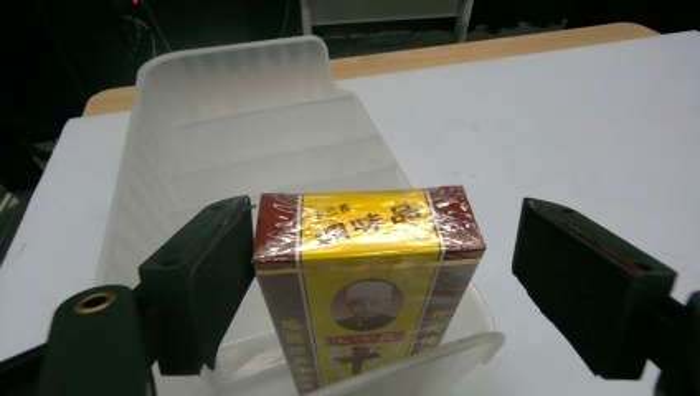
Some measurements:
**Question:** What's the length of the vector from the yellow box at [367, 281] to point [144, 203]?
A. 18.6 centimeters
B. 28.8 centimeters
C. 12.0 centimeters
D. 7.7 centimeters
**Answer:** C. 12.0 centimeters

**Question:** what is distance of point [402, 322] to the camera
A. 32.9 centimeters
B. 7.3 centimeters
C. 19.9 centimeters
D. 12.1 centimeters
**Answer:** D. 12.1 centimeters

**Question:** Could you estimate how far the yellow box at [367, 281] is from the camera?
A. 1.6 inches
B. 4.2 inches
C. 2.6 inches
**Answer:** B. 4.2 inches

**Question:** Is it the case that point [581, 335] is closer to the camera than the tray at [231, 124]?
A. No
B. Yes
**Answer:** B. Yes

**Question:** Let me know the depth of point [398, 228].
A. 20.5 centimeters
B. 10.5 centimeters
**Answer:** B. 10.5 centimeters

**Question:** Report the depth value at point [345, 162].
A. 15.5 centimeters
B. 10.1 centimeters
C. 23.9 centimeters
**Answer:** C. 23.9 centimeters

